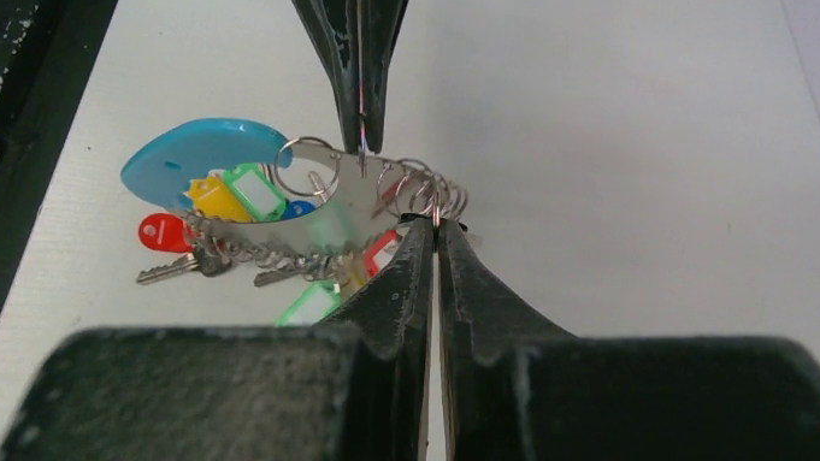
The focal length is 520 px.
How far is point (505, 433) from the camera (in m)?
0.035
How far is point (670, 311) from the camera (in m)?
0.415
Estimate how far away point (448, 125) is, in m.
0.413
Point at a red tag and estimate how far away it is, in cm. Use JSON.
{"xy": [161, 226], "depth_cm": 30.1}
